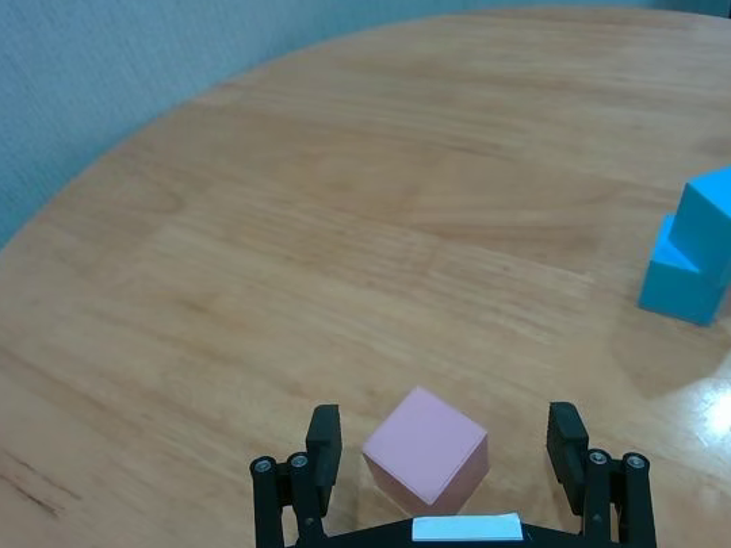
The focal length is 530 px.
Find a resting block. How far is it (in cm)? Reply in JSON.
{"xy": [427, 452], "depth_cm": 16.8}
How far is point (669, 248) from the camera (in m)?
0.21
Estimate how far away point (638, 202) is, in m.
0.28
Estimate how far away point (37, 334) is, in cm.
27.2
